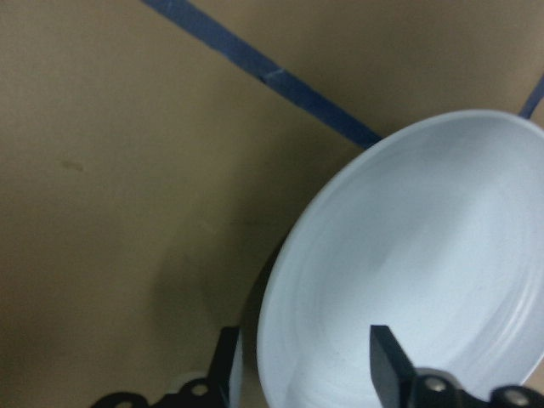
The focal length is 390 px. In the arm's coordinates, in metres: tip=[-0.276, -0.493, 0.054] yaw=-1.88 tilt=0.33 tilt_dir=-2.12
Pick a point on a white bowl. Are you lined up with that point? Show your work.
White bowl: at (420, 241)
Where the gripper would land: (278, 311)
Offset right in the picture ≈ 0.086 m
Offset up in the picture ≈ 0.024 m
Picture right, in the arm's axes = (cos(yaw), sin(yaw)) = (cos(-1.88), sin(-1.88)) = (-0.304, -0.953)
Picture up, in the arm's axes = (-sin(yaw), cos(yaw)) = (0.953, -0.304)
Move = offset right · picture right + offset up · picture up = 0.086 · (-0.304, -0.953) + 0.024 · (0.953, -0.304) = (-0.003, -0.089) m
Target = tip + move = (-0.276, -0.493) + (-0.003, -0.089) = (-0.279, -0.582) m
Length of the move = √((-0.003)² + (-0.089)²) = 0.089 m
Lined up (within 0.02 m)? 0.089 ≥ 0.02, so no
